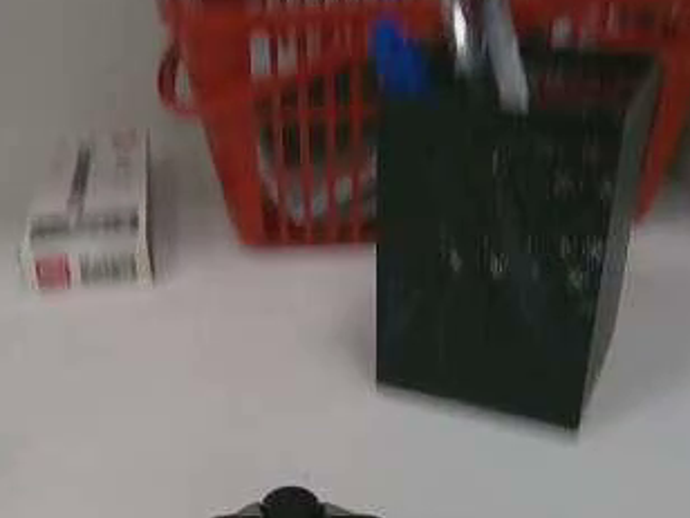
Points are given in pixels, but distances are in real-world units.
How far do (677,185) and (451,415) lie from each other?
23.4 cm

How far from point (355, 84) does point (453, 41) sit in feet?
0.220

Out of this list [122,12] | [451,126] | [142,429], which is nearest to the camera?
[451,126]

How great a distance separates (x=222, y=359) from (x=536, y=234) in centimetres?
13.2

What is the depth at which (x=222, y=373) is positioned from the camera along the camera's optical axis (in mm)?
329

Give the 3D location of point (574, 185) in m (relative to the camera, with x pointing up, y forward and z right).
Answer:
(0.020, 0.259, 0.064)

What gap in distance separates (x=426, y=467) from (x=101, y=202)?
0.707 feet

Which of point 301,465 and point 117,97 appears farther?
point 117,97

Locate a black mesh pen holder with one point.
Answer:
(502,245)

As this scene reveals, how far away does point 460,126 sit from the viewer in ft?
0.863

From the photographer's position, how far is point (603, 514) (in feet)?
0.866

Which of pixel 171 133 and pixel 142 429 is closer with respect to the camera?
pixel 142 429

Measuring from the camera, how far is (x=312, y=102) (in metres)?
0.366

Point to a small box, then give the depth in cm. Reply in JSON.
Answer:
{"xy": [88, 207], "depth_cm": 41.1}

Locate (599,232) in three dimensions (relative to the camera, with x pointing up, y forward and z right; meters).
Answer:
(0.007, 0.263, 0.072)

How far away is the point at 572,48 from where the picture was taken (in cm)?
31.1

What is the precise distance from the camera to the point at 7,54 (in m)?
0.511

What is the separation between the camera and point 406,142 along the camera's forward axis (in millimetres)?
271

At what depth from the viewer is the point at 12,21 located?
0.503 m
